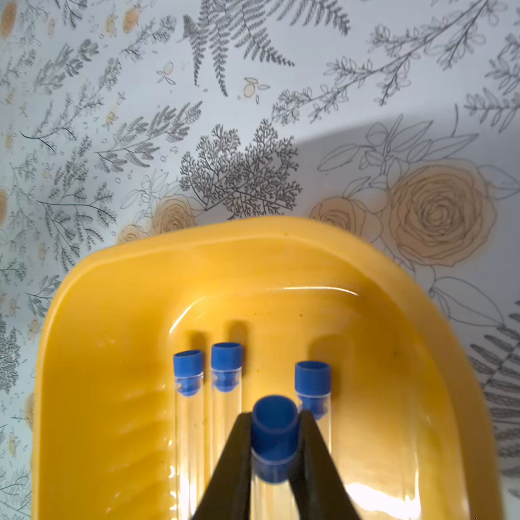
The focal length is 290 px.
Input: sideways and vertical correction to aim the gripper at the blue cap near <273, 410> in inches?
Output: It needs 0.0 inches right and 0.4 inches up.
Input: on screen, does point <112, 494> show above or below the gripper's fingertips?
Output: Point <112, 494> appears below the gripper's fingertips in the camera image.
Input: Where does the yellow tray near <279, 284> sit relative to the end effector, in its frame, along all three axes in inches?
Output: Should be 0.1 inches right, 0.6 inches up and 2.3 inches forward.
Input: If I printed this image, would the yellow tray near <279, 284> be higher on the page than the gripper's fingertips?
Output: Yes.
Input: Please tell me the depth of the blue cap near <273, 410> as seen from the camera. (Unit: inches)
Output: 3.5 inches from the camera.
